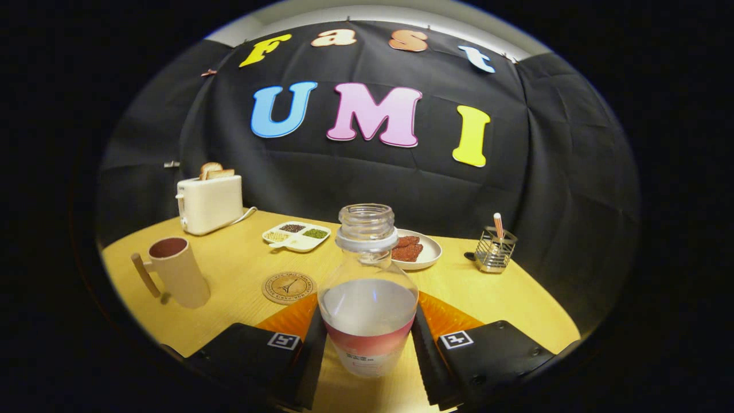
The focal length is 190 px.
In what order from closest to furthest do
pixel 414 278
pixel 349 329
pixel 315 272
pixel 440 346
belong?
pixel 440 346, pixel 349 329, pixel 315 272, pixel 414 278

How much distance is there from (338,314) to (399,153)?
66.3cm

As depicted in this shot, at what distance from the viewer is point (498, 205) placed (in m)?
0.702

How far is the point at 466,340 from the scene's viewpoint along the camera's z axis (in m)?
0.059

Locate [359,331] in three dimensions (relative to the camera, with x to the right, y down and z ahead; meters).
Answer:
(-0.006, 0.073, 0.084)

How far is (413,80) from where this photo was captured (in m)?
0.577

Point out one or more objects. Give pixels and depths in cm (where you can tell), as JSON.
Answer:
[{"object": "wooden table", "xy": [229, 269], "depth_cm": 25.6}, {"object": "beige cup", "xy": [175, 272]}, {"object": "white divided tray", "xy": [296, 235], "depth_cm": 44.9}, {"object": "cream toaster", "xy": [209, 203]}, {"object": "round cork coaster", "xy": [288, 287], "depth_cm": 24.3}, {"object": "wire holder", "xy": [496, 249]}]

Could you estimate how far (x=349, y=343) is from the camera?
0.089 m

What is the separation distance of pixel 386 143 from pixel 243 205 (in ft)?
2.214

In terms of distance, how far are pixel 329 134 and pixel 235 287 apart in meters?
0.636

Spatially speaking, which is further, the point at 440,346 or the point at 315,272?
the point at 315,272

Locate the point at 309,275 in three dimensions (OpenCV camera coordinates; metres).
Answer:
(-0.104, 0.117, 0.285)

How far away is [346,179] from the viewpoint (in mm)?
679

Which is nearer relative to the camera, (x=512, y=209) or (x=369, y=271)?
(x=369, y=271)

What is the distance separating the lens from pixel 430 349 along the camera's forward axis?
63mm

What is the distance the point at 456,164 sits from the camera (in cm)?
66.3

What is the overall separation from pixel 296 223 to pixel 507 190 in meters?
0.868

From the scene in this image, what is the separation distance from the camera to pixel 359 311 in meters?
0.086
